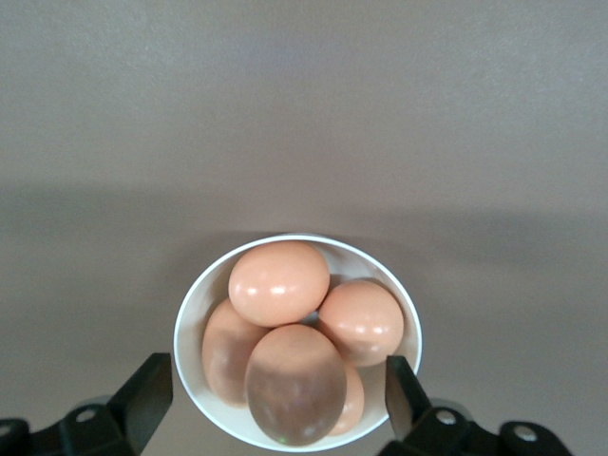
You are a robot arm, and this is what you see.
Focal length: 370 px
Measured at the fingertips, my distance to the top egg at pixel (294, 383) is 0.017 m.
